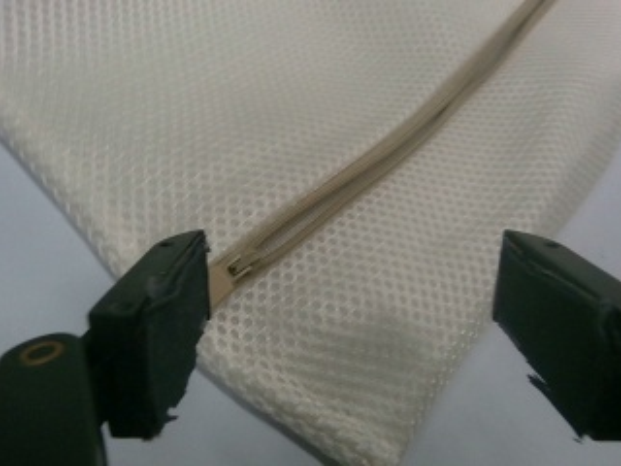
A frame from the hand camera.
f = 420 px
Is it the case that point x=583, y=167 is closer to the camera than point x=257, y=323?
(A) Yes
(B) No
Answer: B
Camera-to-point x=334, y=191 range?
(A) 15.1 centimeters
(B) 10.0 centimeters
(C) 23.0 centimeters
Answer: A
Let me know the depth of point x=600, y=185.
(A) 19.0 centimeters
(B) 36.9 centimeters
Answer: A
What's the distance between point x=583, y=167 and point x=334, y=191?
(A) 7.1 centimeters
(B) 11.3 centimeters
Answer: B
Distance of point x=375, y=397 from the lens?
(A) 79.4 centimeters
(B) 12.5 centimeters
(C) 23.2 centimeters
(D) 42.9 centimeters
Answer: B
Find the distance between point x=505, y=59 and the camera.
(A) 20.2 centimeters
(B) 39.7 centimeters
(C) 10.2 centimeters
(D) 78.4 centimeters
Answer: A
